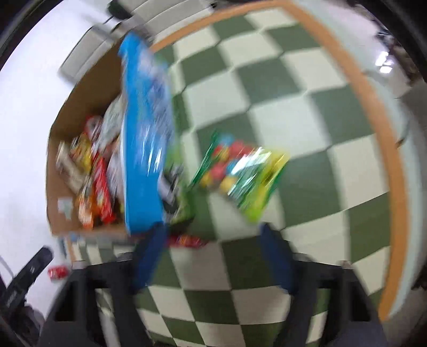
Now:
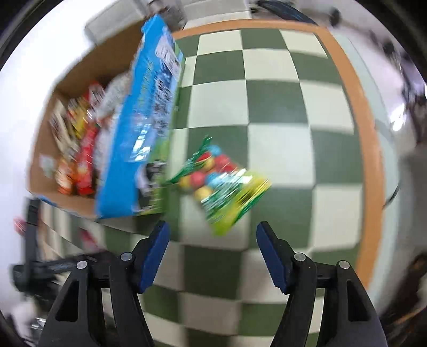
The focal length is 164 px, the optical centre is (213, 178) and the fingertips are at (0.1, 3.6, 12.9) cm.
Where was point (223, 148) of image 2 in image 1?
[233, 135]
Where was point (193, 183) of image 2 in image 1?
[215, 177]
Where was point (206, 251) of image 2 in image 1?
[244, 242]
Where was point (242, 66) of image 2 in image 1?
[226, 56]
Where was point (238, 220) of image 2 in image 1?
[269, 200]
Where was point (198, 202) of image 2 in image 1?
[225, 195]
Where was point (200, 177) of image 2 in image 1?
[220, 170]
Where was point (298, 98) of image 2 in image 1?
[284, 71]
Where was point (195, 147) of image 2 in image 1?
[205, 146]
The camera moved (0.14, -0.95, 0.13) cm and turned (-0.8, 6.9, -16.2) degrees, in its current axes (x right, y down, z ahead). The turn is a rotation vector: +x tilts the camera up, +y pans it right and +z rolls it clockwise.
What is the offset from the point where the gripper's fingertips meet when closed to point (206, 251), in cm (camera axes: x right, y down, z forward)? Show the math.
In image 1: (244, 242)
Lens distortion: small
Without the rotation = (244, 242) rotated by (0.8, -6.9, 16.2) degrees = (206, 242)
Disparity in y = 242 − 251 = -9 px, too small to triangulate
Estimated depth ≈ 16.3 cm
Right of the camera ≈ -0.8 cm
Down from the camera ≈ 7.8 cm
Offset = (right, down, depth) − fingertips = (-0.8, 7.8, 16.3) − (0.1, 3.6, 12.9) = (-0.9, 4.2, 3.4) cm
Would closing now pinch that exact spot? no
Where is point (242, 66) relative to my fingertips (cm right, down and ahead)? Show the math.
In image 1: (226, 56)
Lens distortion: too large to triangulate
Estimated depth ≈ 17.0 cm
Right of the camera ≈ 3.7 cm
Down from the camera ≈ -14.3 cm
Offset = (right, down, depth) − fingertips = (3.7, -14.3, 17.0) − (0.1, 3.6, 12.9) = (3.6, -17.9, 4.1) cm
Would closing now pinch that exact spot? no
